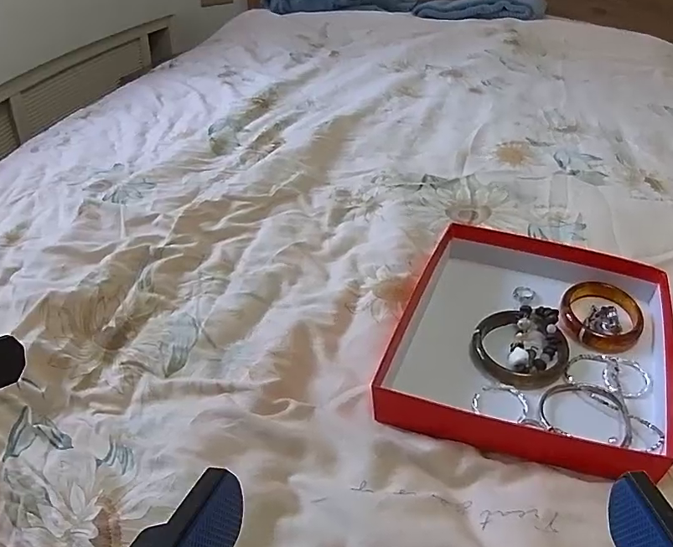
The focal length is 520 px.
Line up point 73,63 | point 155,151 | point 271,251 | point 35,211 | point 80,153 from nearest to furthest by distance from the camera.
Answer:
point 271,251 → point 35,211 → point 155,151 → point 80,153 → point 73,63

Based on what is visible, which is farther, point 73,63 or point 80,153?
point 73,63

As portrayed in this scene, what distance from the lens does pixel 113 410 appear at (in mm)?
375

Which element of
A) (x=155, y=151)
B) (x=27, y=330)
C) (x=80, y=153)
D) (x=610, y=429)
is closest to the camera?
(x=610, y=429)

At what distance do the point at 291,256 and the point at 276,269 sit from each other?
25 millimetres

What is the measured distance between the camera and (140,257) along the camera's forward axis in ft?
1.729

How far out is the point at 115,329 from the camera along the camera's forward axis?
0.449 m

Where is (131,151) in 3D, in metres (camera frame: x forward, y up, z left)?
(0.857, 0.222, 0.370)

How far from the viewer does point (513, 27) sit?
1317mm

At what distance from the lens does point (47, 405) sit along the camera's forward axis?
1.231ft

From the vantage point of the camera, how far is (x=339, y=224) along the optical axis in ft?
1.864

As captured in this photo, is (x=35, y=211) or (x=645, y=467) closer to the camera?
(x=645, y=467)

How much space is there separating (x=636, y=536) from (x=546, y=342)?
1.022 ft

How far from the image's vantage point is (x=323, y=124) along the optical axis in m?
0.750

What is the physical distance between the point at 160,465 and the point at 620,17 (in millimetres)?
1945

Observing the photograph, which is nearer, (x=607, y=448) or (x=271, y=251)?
(x=607, y=448)

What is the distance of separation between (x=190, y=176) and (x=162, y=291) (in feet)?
0.830

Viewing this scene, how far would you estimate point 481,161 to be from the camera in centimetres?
67.0

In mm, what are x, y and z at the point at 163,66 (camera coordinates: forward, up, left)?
(1484, 656, 564)

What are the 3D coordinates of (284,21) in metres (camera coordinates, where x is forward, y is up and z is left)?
(1.545, 0.822, 0.196)

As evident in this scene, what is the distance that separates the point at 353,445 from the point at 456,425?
7.0 centimetres

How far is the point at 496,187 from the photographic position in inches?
23.64

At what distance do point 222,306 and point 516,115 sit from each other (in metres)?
0.631
